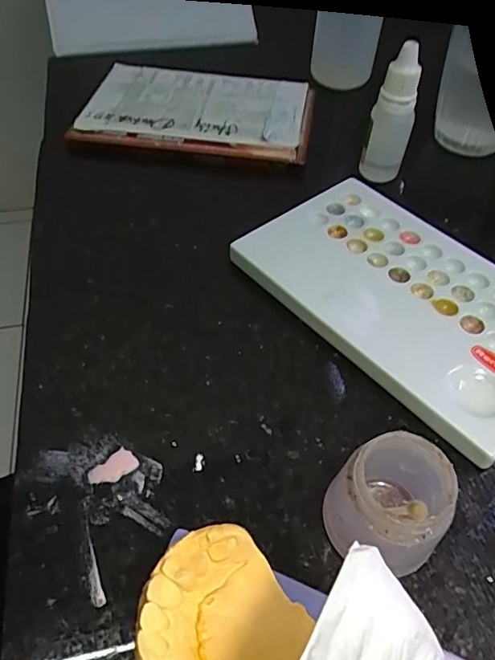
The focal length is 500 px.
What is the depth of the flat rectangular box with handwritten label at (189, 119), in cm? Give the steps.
Opposite edges: (87, 102), (310, 125)
True size: about 15.1 cm
Size in pixels = sqrt((310 - 87)^2 + (125 - 102)^2) = 224 px
Depth = focal length * true size / size in pixels = 500 * 15.1 / 224 = 33.7 cm
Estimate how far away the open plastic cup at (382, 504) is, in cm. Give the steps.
Opposite edges: (422, 437), (343, 558)
True size: about 4.8 cm
Size in pixels = sqrt((422 - 343)^2 + (558 - 437)^2) = 145 px
Depth = focal length * true size / size in pixels = 500 * 4.8 / 145 = 16.6 cm
